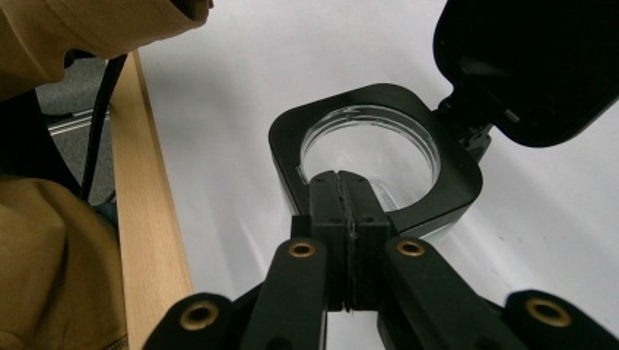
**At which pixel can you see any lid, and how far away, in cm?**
526,66, 10.9 centimetres

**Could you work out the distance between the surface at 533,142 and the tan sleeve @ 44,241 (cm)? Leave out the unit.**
28.8

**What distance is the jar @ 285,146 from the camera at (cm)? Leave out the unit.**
13.3

